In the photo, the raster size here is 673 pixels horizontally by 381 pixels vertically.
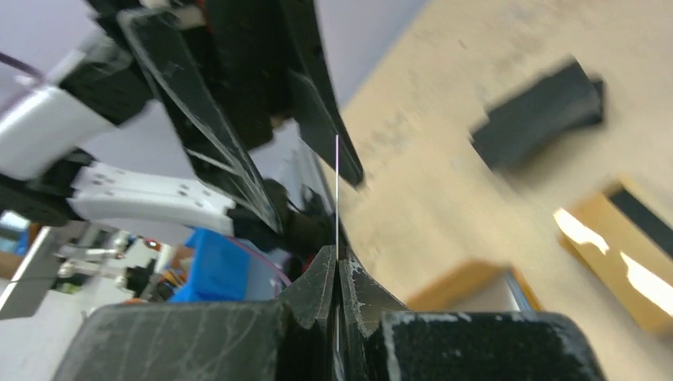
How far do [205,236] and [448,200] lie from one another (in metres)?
0.473

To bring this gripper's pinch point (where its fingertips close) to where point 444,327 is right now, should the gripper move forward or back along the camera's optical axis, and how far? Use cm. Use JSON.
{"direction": "back", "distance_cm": 11.6}

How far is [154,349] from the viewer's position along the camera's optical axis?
0.030 metres

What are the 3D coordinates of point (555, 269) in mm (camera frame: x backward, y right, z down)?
(-267, 166, 58)

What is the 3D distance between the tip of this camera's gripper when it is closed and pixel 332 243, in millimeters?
378

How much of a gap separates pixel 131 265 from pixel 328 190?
1328 mm

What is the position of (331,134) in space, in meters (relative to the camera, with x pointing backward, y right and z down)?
(-0.197, -0.007, -0.035)

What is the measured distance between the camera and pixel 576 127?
29.9 centimetres

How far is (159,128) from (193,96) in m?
0.574

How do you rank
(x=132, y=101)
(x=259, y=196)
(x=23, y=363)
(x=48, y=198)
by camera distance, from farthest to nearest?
(x=23, y=363), (x=48, y=198), (x=132, y=101), (x=259, y=196)

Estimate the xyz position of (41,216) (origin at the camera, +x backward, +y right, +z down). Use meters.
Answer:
(-0.413, -0.366, 0.026)

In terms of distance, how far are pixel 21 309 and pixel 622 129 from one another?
145.2cm

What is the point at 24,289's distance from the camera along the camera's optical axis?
1.001 metres

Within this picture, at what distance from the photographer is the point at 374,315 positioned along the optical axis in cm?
7.4

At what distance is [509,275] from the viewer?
0.957 ft

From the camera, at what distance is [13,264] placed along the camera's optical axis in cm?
236.1

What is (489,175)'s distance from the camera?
0.350 meters

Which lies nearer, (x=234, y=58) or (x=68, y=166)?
(x=234, y=58)

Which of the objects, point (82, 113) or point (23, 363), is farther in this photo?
point (23, 363)

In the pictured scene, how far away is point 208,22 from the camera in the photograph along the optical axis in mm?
180

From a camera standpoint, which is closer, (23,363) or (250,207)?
(250,207)

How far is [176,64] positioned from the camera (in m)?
0.165

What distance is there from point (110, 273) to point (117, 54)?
1492 millimetres

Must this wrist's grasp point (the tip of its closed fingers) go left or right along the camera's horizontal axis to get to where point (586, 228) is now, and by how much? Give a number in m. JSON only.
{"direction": "right", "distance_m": 0.169}

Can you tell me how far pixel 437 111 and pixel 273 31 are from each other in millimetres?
303

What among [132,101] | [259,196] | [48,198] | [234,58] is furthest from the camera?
[48,198]

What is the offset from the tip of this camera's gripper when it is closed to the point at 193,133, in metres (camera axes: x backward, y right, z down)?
(-0.049, -0.084, -0.061)
